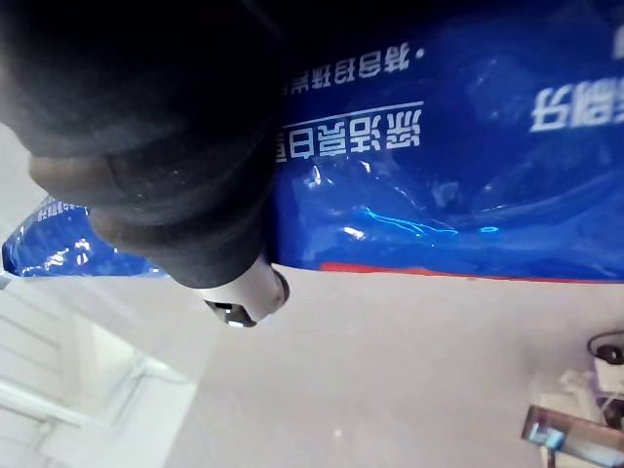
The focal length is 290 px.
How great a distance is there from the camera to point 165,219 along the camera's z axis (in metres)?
0.057

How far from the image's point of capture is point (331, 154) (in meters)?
0.063

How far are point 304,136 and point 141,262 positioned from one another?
0.295 feet

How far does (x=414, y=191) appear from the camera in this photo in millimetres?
60

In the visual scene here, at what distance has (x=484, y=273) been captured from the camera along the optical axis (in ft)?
0.237

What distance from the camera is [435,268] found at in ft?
0.244

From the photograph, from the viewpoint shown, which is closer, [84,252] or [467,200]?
[467,200]

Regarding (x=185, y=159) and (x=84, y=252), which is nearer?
(x=185, y=159)

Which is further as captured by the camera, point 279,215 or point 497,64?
point 279,215

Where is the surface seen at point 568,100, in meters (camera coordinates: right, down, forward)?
(0.042, -0.023, 0.046)

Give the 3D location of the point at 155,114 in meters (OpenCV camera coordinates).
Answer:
(-0.021, -0.018, 0.041)

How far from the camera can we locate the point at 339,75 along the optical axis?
58 millimetres

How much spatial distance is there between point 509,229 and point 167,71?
6.3cm

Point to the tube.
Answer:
[438,147]

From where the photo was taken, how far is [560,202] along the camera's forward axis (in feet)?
0.165

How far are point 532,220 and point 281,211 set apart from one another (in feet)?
0.169

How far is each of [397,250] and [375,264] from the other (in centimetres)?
1.4

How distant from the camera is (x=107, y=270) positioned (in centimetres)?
13.6
